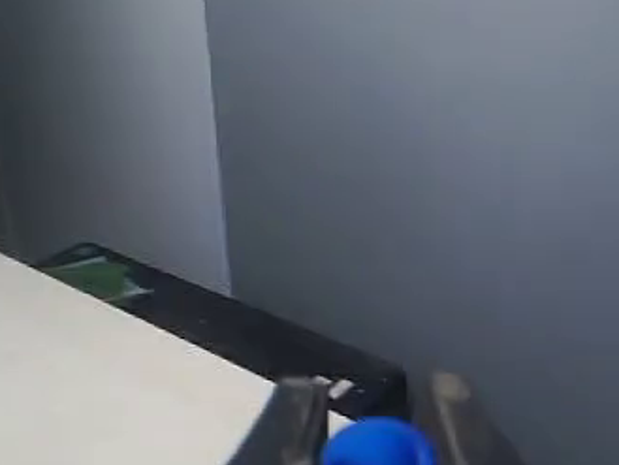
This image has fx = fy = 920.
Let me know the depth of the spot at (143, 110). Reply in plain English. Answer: Seen from the camera, the spot at (143, 110) lies at a depth of 1245 mm.
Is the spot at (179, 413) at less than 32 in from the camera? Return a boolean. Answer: true
